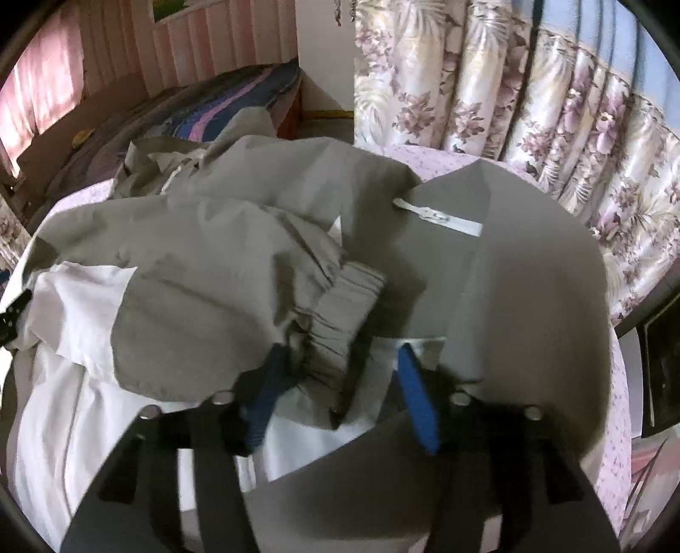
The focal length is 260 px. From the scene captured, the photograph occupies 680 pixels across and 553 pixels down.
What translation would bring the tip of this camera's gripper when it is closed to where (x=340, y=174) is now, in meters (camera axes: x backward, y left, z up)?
(-0.041, 0.001, 0.108)

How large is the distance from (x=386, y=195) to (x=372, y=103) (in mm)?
250

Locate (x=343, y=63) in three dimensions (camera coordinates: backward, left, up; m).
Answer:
(-1.680, -0.025, 1.841)

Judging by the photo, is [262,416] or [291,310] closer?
[262,416]

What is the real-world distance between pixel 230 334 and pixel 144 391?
0.07 metres

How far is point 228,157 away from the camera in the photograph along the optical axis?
20.0cm

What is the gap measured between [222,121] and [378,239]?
120.3cm

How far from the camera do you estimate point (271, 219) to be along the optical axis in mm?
142

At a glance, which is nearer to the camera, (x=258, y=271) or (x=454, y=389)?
(x=454, y=389)

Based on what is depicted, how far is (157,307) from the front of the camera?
0.415 ft

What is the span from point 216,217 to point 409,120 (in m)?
0.26

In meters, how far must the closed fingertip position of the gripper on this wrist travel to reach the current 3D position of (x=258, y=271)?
0.06

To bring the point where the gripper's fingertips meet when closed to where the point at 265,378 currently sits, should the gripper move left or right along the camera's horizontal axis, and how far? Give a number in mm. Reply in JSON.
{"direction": "left", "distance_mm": 27}

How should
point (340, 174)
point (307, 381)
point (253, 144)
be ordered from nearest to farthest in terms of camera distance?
point (307, 381) < point (340, 174) < point (253, 144)

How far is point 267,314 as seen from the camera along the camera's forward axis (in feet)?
0.39

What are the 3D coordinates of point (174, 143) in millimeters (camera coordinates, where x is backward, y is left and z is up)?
(-291, 244, 201)

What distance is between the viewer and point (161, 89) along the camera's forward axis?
204.1 centimetres

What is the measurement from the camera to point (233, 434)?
0.200ft

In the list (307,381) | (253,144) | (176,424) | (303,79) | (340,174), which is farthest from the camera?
(303,79)

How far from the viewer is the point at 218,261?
14.3 centimetres

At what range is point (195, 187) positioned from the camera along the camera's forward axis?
19.1cm

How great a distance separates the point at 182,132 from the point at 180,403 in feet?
4.40

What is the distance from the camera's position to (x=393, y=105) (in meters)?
0.28

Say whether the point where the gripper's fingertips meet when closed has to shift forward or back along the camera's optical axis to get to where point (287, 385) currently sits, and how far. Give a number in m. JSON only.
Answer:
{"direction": "back", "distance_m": 0.027}

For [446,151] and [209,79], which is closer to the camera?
[446,151]

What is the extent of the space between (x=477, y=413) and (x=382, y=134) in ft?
1.23

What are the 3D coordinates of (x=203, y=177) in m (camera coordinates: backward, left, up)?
(-0.196, 0.121, 0.090)
